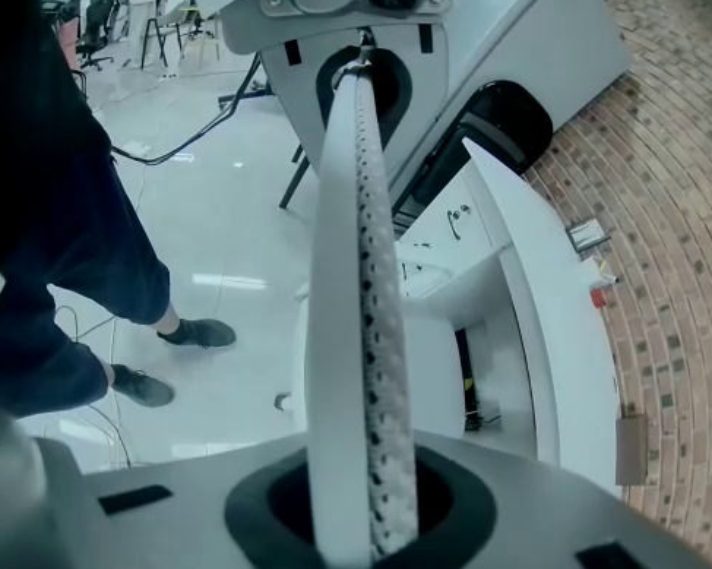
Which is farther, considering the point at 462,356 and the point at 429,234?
the point at 462,356

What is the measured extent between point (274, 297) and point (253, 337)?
0.182 metres

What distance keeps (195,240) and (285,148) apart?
88.0cm

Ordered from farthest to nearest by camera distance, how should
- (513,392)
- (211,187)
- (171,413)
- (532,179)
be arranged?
(211,187) > (532,179) > (513,392) > (171,413)

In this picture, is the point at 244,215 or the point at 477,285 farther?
the point at 244,215

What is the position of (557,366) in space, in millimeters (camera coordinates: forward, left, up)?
(272, -341, -127)

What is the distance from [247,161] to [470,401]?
1.787 metres

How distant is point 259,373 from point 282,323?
213 millimetres

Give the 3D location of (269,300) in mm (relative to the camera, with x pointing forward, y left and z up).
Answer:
(866, 351, -60)

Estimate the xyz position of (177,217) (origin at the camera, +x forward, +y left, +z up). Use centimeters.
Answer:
(86.0, 81.5, 33.2)

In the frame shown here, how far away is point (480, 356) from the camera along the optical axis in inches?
36.97

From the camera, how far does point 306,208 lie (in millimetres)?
1159

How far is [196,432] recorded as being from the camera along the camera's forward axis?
0.549 metres

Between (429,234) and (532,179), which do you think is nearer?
(429,234)

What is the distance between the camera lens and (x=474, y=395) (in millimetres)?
916

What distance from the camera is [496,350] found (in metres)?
0.811

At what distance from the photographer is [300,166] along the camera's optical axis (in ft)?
2.961

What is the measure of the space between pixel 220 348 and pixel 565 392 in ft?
3.182

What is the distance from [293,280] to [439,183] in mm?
755

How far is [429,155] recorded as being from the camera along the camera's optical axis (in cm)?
84.7

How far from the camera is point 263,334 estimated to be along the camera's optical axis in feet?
2.619

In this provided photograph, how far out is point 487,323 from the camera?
2.891ft

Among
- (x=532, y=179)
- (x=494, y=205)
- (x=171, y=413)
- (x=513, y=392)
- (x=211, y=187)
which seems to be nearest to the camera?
(x=494, y=205)
